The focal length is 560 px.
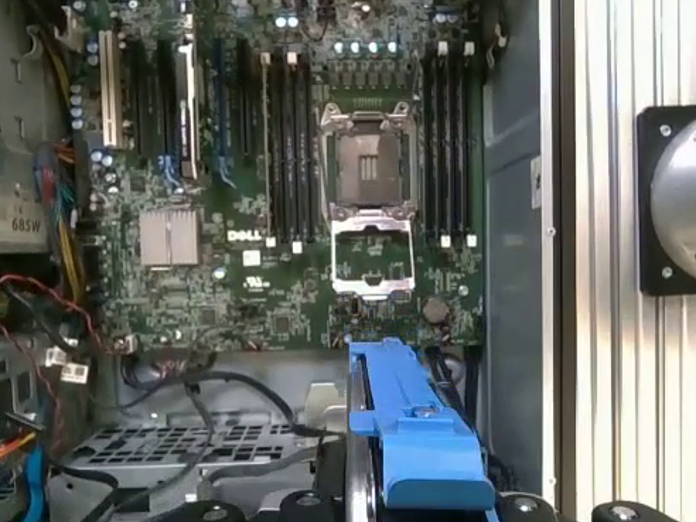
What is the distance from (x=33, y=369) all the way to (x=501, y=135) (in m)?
0.374

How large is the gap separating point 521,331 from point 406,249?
129mm

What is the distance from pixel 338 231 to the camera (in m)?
0.445

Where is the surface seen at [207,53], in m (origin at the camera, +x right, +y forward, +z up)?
(-0.105, 0.426, 0.155)

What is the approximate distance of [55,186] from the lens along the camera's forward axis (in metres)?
0.379

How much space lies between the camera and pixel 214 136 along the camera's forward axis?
440 mm

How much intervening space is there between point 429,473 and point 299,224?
1.191 feet

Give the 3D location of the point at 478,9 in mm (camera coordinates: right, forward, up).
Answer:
(102, 446, 196)

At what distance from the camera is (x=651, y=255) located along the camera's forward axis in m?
0.484

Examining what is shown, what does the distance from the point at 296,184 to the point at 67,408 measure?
0.242m

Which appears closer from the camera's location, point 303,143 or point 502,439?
point 502,439

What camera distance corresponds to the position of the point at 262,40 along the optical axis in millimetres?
451

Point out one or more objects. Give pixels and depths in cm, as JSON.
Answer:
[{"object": "motherboard", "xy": [307, 161], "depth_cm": 45.0}]

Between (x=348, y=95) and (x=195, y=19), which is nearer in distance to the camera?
(x=195, y=19)

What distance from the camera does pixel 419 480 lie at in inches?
3.77

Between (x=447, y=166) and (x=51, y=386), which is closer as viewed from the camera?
(x=51, y=386)

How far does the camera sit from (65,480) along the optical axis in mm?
369

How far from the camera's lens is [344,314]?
455 millimetres
